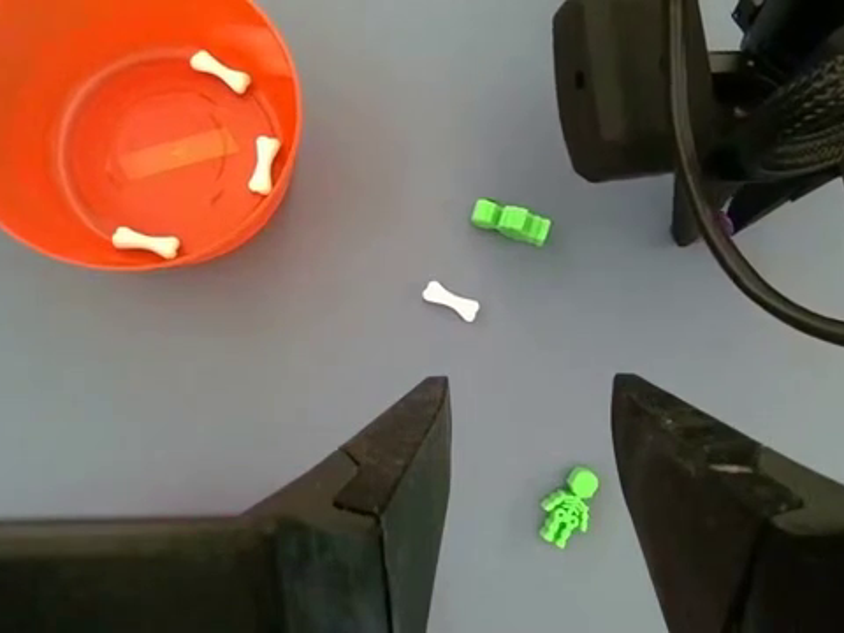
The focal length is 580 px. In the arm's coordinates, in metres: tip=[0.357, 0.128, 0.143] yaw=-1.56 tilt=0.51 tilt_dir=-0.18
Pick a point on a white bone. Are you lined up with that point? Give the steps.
White bone: pixel (451, 301)
Going straight down, the gripper lands at: (464, 402)
Offset right in the image ≈ -0.008 m
Offset up in the image ≈ 0.044 m
Image right, in the arm's axes = (cos(yaw), sin(yaw)) = (cos(-1.56), sin(-1.56)) = (0.011, -1.000)
Image up, in the arm's axes = (-sin(yaw), cos(yaw)) = (1.000, 0.011)
Move = offset right · image right + offset up · image up = -0.008 · (0.011, -1.000) + 0.044 · (1.000, 0.011) = (0.044, 0.008) m
Target = tip + move = (0.357, 0.128) + (0.044, 0.008) = (0.401, 0.136) m
Distance to move = √(0.044² + 0.008²) = 0.045 m
Lined up (within 0.02 m)? 0.045 ≥ 0.02, so no
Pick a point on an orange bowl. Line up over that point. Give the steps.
Orange bowl: pixel (116, 130)
Going straight down, the gripper lands at: (464, 402)
Offset right in the image ≈ -0.150 m
Offset up in the image ≈ 0.113 m
Image right, in the arm's axes = (cos(yaw), sin(yaw)) = (cos(-1.56), sin(-1.56)) = (0.011, -1.000)
Image up, in the arm's axes = (-sin(yaw), cos(yaw)) = (1.000, 0.011)
Move = offset right · image right + offset up · image up = -0.150 · (0.011, -1.000) + 0.113 · (1.000, 0.011) = (0.111, 0.151) m
Target = tip + move = (0.357, 0.128) + (0.111, 0.151) = (0.468, 0.279) m
Distance to move = √(0.111² + 0.151²) = 0.187 m
Already lined up (within 0.02 m)? 0.187 ≥ 0.02, so no
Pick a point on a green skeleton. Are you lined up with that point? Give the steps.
Green skeleton: pixel (570, 507)
Going straight down, the gripper lands at: (464, 402)
Offset right in the image ≈ 0.045 m
Offset up in the image ≈ -0.044 m
Image right, in the arm's axes = (cos(yaw), sin(yaw)) = (cos(-1.56), sin(-1.56)) = (0.011, -1.000)
Image up, in the arm's axes = (-sin(yaw), cos(yaw)) = (1.000, 0.011)
Move = offset right · image right + offset up · image up = 0.045 · (0.011, -1.000) + (-0.044) · (1.000, 0.011) = (-0.044, -0.045) m
Target = tip + move = (0.357, 0.128) + (-0.044, -0.045) = (0.313, 0.083) m
Distance to move = √((-0.044)² + (-0.045)²) = 0.063 m
Lined up (within 0.02 m)? 0.063 ≥ 0.02, so no
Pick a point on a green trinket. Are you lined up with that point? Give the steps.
Green trinket: pixel (510, 222)
Going straight down, the gripper lands at: (464, 402)
Offset right in the image ≈ 0.018 m
Offset up in the image ≈ 0.078 m
Image right, in the arm's axes = (cos(yaw), sin(yaw)) = (cos(-1.56), sin(-1.56)) = (0.011, -1.000)
Image up, in the arm's axes = (-sin(yaw), cos(yaw)) = (1.000, 0.011)
Move = offset right · image right + offset up · image up = 0.018 · (0.011, -1.000) + 0.078 · (1.000, 0.011) = (0.078, -0.017) m
Target = tip + move = (0.357, 0.128) + (0.078, -0.017) = (0.435, 0.111) m
Distance to move = √(0.078² + (-0.017)²) = 0.080 m
Lined up (within 0.02 m)? 0.080 ≥ 0.02, so no
